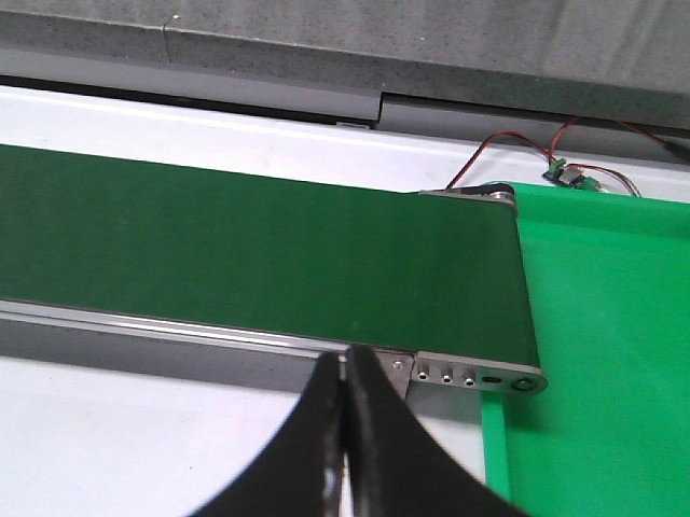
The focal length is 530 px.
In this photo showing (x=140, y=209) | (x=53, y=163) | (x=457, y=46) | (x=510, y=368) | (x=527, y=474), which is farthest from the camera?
(x=457, y=46)

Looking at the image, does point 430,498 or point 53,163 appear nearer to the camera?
point 430,498

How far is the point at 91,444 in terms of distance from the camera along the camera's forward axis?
1.124 feet

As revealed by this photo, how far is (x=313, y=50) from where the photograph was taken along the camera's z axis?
0.530 meters

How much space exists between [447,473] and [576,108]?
1.792 ft

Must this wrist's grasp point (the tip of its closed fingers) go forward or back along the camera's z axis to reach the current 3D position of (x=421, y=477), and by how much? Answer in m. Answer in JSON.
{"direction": "back", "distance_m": 0.049}

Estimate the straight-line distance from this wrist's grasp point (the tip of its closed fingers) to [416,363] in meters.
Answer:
0.217

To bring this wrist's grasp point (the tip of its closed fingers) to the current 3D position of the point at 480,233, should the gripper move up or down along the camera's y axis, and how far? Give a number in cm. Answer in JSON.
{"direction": "up", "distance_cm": 4.2}

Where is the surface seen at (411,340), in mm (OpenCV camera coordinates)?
(43, 59, 330)

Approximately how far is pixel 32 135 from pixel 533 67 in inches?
20.34

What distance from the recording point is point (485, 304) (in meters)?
0.352

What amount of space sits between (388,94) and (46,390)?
1.418 feet

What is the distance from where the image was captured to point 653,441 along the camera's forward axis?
362mm

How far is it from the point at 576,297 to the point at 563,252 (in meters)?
0.052

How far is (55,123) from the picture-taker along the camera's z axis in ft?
1.882

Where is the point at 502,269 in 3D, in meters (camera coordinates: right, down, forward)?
(0.114, 0.017, 0.375)

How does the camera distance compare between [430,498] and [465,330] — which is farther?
[465,330]

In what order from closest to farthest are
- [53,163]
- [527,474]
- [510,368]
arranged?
[510,368] → [527,474] → [53,163]

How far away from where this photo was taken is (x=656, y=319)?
436 mm

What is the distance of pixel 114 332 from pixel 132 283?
32mm

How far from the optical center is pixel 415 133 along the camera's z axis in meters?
0.604

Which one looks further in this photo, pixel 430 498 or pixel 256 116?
pixel 256 116

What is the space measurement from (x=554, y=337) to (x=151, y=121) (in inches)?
18.20

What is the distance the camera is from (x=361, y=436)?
0.265 ft

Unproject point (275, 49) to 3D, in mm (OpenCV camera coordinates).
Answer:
(-66, -197, 533)

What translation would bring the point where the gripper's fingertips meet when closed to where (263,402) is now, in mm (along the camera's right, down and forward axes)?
(-57, 77, 255)

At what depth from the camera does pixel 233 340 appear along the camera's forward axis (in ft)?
1.091
